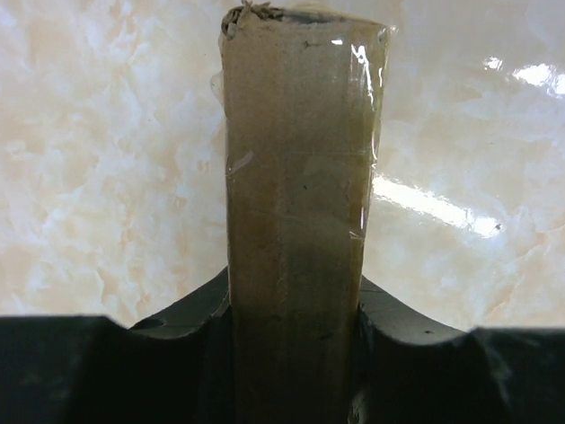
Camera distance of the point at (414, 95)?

Somewhere near 7.5 inches.

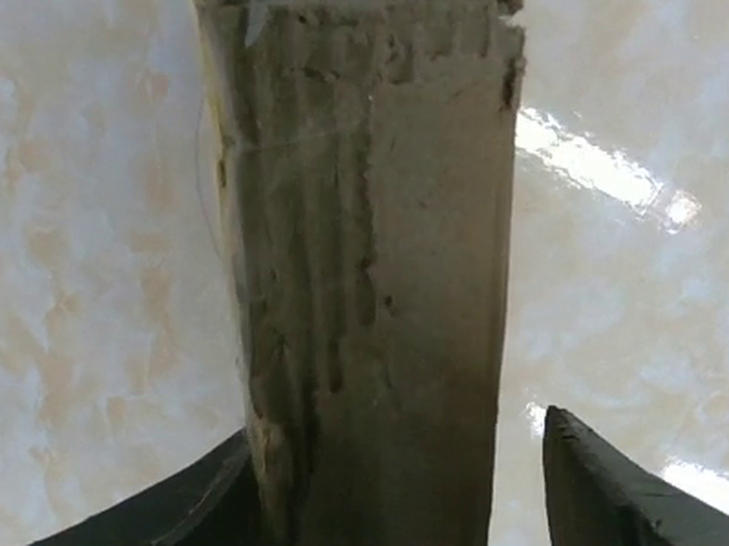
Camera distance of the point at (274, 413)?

Somewhere near 3.5 inches.

